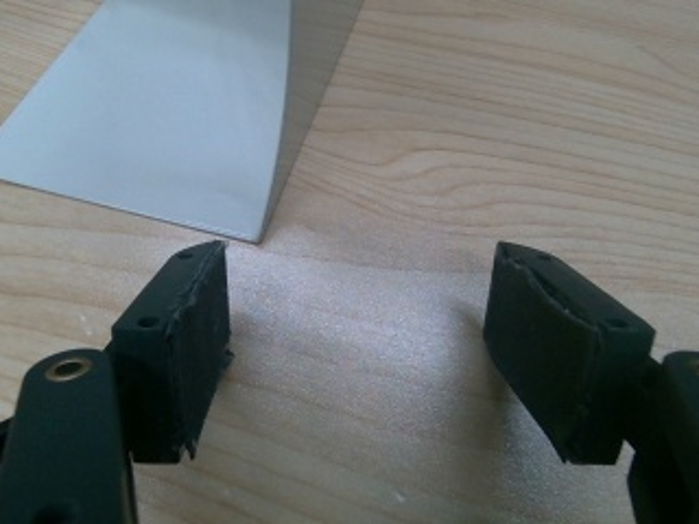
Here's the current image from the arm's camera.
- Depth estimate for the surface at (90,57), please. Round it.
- ~6 inches
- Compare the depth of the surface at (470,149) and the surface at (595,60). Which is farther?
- The surface at (595,60)
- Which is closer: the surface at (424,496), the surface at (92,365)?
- The surface at (92,365)
